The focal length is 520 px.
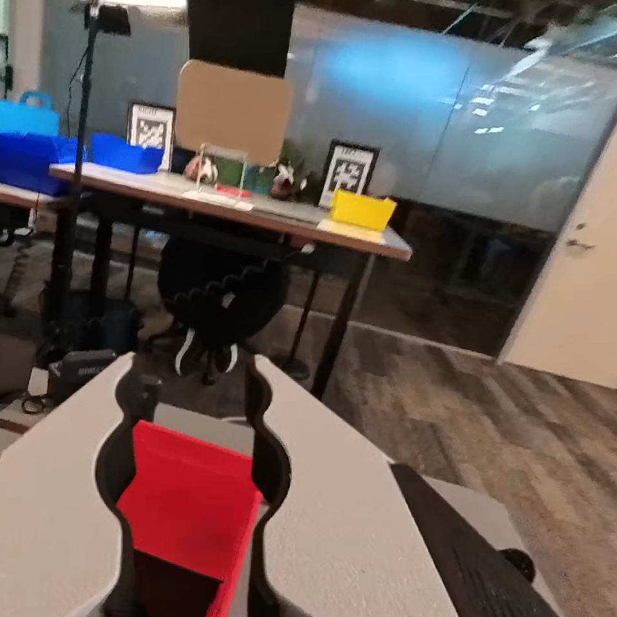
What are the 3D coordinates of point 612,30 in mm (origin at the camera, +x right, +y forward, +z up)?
(1649, 3805, 1498)

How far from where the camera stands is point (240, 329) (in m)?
2.375

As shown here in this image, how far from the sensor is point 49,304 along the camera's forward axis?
7.109ft

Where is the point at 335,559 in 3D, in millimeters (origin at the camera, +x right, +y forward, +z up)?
(4, 73, -37)

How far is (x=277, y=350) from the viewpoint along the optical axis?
3.198m

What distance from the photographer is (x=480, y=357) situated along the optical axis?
427.7 centimetres

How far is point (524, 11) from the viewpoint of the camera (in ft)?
12.515

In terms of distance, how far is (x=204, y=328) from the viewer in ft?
8.063

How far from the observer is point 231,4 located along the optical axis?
151.5 cm

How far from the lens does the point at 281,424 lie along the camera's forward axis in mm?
103

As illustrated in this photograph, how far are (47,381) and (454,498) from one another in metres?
0.585

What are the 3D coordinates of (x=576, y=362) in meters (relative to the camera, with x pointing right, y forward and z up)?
(1.891, 4.318, -0.477)

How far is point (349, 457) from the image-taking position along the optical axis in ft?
0.316
